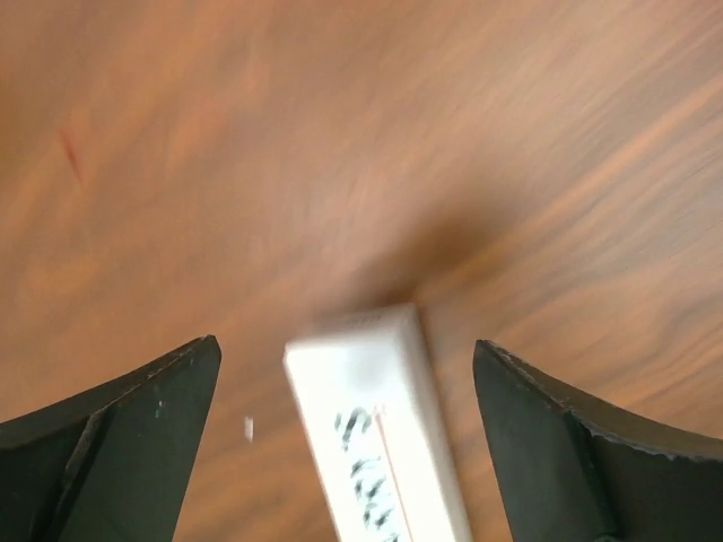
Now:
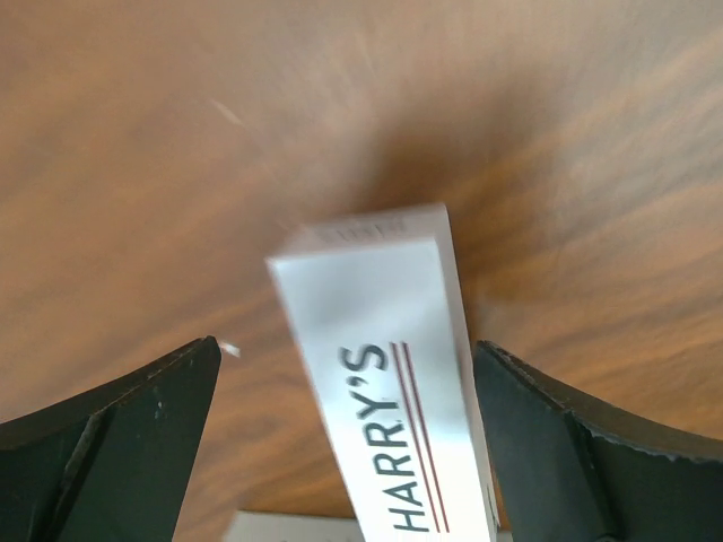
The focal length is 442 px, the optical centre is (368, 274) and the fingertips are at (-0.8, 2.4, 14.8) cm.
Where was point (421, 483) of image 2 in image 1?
[404, 533]
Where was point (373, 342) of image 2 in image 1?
[362, 405]
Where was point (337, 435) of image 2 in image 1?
[330, 491]
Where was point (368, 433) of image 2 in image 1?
[358, 489]
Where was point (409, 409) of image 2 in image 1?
[391, 464]
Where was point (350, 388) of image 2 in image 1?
[344, 450]
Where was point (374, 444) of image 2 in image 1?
[363, 499]
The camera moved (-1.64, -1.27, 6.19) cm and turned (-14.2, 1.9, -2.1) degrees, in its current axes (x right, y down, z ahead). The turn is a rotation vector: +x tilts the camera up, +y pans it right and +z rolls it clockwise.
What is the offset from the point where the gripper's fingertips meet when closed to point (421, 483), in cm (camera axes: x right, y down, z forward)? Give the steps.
Same point in image 1: (404, 533)
Lens distortion: small
Corrected for the turn = (404, 533) rotated by (14.2, -1.9, 2.1) degrees = (380, 403)
Parallax in y = 403 − 483 = -80 px
Pixels from centre = 403 − 274 = 129 px
Depth = (focal length × move down − pixels from centre × move ahead) ÷ parallax = (442 × (-1.27) − 129 × 6.19) ÷ (-80) = (-561.34 − 798.51) ÷ (-80) = -1359.85 ÷ (-80) = 17.0 cm
Right of the camera = (x − centre x) × depth ÷ focal length = (421 − 368) × 17.0 ÷ 442 = 2.0 cm
Down from the camera = (y − centre y) × depth ÷ focal length = (483 − 274) × 17.0 ÷ 442 = 8.0 cm
Offset = (right, down, depth) − fingertips = (2.0, 8.0, 17.0) − (-0.8, 2.4, 14.8) = (2.8, 5.6, 2.2) cm
Would closing now pinch that exact spot? no
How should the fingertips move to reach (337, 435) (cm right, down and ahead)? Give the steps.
Same point in image 1: (330, 491)
Lens distortion: small
Corrected for the turn = (330, 491) rotated by (14.2, -1.9, 2.1) degrees = (313, 366)
Parallax in y = 366 − 435 = -69 px
Pixels from centre = 366 − 274 = 92 px
Depth = (focal length × move down − pixels from centre × move ahead) ÷ parallax = (442 × (-1.27) − 92 × 6.19) ÷ (-69) = (-561.34 − 569.48) ÷ (-69) = -1130.82 ÷ (-69) = 16.4 cm
Right of the camera = (x − centre x) × depth ÷ focal length = (337 − 368) × 16.4 ÷ 442 = -1.2 cm
Down from the camera = (y − centre y) × depth ÷ focal length = (435 − 274) × 16.4 ÷ 442 = 6.0 cm
Offset = (right, down, depth) − fingertips = (-1.2, 6.0, 16.4) − (-0.8, 2.4, 14.8) = (-0.4, 3.6, 1.6) cm
Would closing now pinch that exact spot? no
